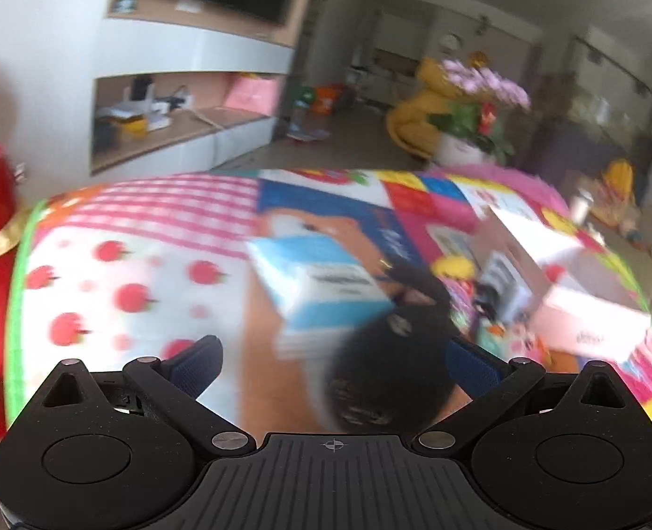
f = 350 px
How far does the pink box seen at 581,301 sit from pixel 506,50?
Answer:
Best guess: 5720 mm.
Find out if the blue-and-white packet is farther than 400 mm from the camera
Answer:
no
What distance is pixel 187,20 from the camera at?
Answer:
Roughly 1230 mm.
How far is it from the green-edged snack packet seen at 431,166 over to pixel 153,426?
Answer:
I can't tell, because I don't see any green-edged snack packet.
